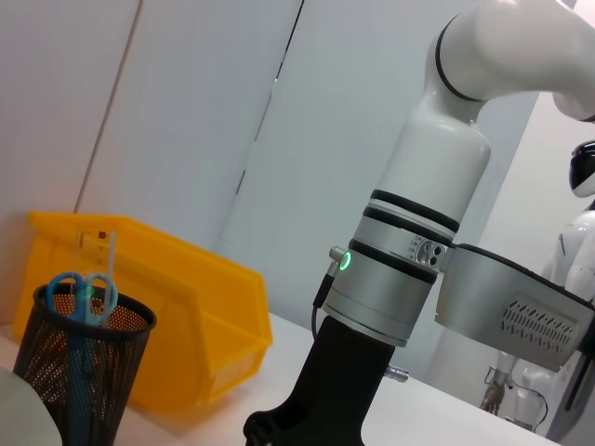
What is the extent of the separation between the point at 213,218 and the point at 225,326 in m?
0.375

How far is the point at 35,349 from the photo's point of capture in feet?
1.191

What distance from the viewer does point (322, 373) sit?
1.198 ft

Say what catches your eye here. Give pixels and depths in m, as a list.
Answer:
- yellow bin (186, 307): 0.465 m
- pen holder (78, 372): 0.363 m

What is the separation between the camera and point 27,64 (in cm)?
46.9

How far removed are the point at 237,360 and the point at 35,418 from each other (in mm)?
209

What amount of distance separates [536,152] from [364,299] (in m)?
2.616

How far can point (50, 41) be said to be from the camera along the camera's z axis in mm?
482

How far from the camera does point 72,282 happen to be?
42.1cm

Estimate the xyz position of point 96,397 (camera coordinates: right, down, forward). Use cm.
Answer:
(-12.7, 11.2, 37.2)

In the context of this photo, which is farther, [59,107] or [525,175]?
[525,175]

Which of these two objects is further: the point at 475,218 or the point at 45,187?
the point at 475,218

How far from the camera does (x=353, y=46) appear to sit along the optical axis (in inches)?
36.77

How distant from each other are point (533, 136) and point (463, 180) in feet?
8.503

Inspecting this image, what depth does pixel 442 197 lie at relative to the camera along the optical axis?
1.162ft

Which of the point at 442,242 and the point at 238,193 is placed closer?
the point at 442,242

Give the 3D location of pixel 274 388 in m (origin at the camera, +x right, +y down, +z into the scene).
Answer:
(-0.019, 0.181, 0.629)

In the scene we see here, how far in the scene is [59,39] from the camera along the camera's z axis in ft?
1.606
